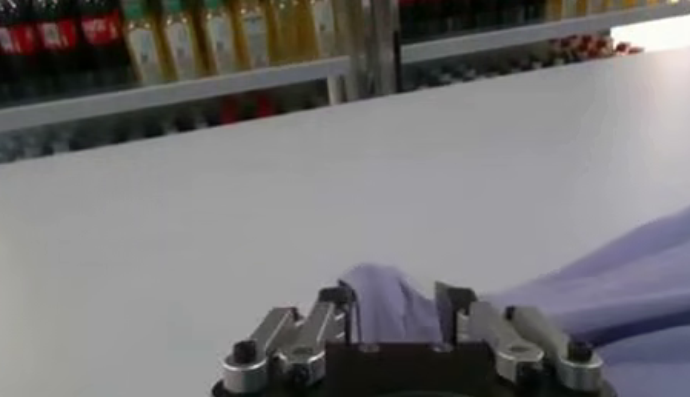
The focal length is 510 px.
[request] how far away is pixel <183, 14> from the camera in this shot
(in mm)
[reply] 990
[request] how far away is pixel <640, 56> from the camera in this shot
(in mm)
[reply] 656
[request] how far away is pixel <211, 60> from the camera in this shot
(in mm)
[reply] 1039
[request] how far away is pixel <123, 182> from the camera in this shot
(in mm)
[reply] 451
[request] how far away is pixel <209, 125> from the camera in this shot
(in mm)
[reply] 1214
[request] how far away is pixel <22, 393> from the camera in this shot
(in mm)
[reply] 255
